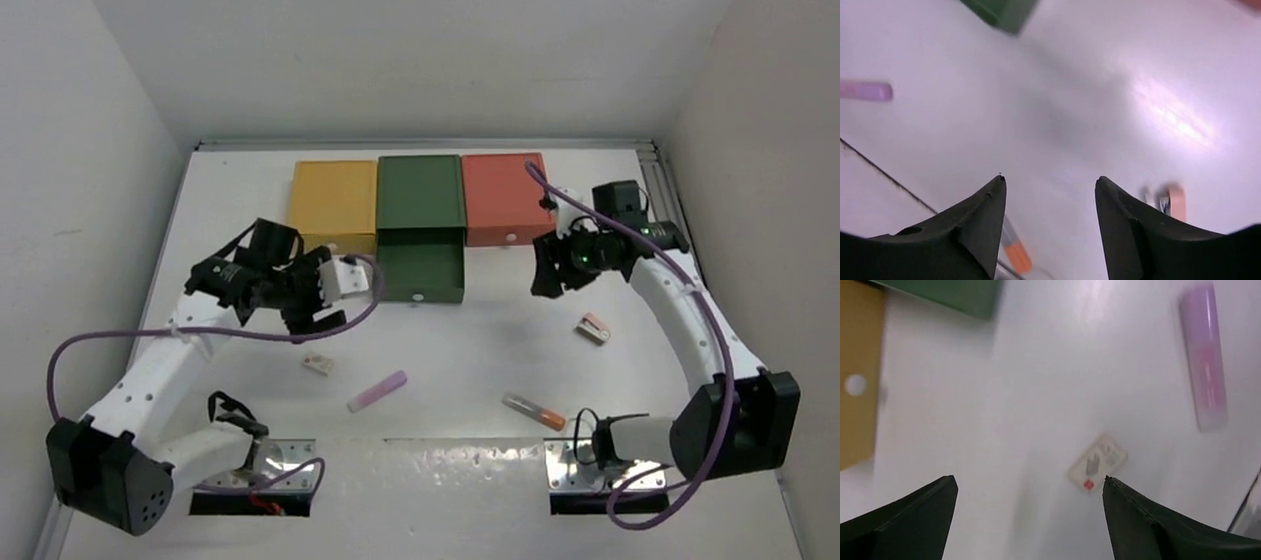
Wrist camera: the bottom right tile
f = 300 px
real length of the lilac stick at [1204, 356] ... 12.2 centimetres
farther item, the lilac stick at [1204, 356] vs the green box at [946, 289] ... the green box
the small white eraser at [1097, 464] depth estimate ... 29.5 centimetres
